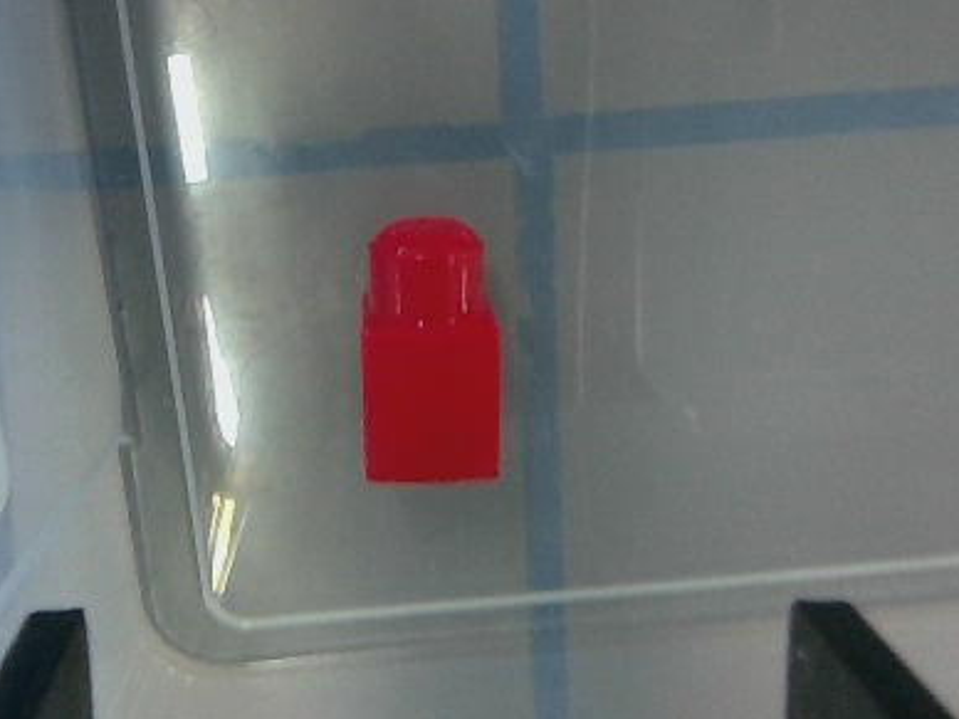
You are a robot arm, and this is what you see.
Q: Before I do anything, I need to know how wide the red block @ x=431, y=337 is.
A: ~30 millimeters
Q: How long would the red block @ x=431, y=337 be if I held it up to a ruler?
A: ~59 millimeters
